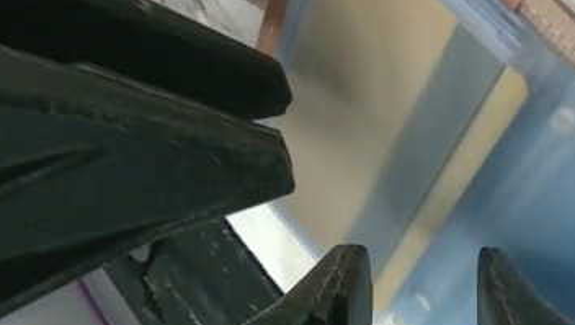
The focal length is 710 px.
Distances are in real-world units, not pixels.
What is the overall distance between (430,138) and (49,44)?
3.07 inches

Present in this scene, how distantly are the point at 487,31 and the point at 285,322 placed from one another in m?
0.07

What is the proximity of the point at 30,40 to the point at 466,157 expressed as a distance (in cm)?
8.9

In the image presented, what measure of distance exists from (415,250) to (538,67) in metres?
0.06

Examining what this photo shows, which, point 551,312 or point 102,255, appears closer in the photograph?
point 551,312

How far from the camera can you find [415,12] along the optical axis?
145mm

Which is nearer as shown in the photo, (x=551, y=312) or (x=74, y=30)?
(x=551, y=312)

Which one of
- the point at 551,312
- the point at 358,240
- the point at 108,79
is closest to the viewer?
the point at 551,312

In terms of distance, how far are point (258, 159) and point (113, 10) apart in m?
0.04

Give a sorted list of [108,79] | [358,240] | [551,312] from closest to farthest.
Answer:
[551,312]
[108,79]
[358,240]

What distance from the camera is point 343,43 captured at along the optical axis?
164 mm

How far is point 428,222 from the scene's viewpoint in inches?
6.52

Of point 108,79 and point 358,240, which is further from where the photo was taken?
point 358,240

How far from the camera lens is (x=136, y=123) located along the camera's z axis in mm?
127

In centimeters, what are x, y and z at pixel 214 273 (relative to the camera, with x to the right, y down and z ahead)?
(-2.7, 4.3, 28.9)

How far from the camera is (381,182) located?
17.1 cm

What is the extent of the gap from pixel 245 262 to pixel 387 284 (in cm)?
8.7

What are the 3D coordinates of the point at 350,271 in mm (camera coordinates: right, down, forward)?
(11, 19, 125)

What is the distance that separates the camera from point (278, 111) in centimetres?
16.4

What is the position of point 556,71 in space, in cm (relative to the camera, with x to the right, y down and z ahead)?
(4.9, -1.7, 12.4)

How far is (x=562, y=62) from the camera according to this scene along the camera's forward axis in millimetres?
122

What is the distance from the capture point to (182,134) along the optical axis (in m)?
0.13

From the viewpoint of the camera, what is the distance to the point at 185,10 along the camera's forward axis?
233 millimetres
